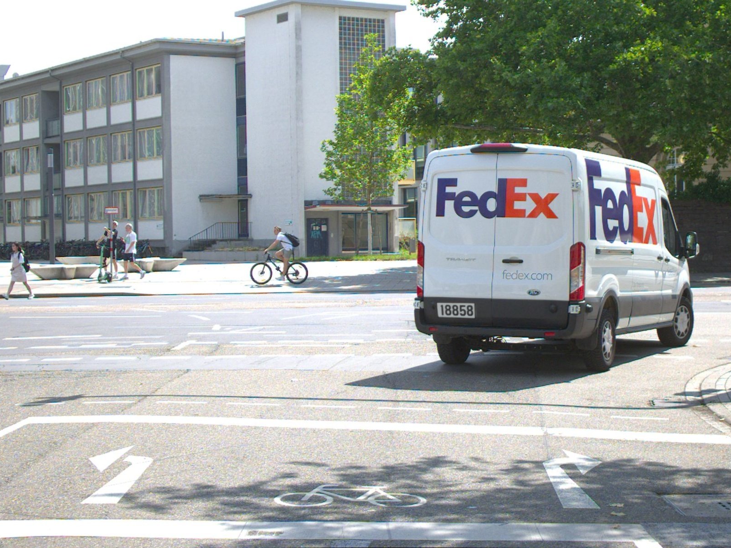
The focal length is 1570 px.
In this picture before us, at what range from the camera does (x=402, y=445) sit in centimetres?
1156

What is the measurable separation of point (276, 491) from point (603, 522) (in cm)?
208

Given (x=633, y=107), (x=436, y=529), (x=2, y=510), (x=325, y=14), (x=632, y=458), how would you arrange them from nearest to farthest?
1. (x=436, y=529)
2. (x=2, y=510)
3. (x=632, y=458)
4. (x=633, y=107)
5. (x=325, y=14)

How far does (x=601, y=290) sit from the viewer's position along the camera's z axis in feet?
55.4

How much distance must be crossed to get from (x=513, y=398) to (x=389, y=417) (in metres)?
2.12

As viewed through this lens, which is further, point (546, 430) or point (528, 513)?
point (546, 430)

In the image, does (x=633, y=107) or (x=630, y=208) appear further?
(x=633, y=107)

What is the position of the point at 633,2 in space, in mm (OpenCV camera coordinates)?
(7692, -7749, 44772)

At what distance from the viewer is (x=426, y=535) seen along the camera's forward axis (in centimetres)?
811

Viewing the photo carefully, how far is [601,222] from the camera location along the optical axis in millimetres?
16866

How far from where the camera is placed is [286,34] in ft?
262

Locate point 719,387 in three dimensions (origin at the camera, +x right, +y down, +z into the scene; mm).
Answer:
(3665, 1164, 16138)

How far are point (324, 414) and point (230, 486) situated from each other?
3.91 m

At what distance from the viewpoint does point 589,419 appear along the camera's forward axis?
43.8 feet

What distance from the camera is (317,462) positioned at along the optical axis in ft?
35.0

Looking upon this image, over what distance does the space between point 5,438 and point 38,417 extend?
60.7 inches

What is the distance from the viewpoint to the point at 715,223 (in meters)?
48.7

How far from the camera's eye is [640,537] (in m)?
8.13

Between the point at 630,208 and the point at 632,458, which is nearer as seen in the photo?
the point at 632,458

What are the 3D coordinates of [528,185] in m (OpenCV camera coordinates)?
(1.75, -0.95, 16.83)

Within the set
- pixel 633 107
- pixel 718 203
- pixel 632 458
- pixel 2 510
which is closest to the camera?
pixel 2 510

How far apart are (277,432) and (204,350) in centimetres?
868

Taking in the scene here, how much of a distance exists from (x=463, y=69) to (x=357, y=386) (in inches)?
1242
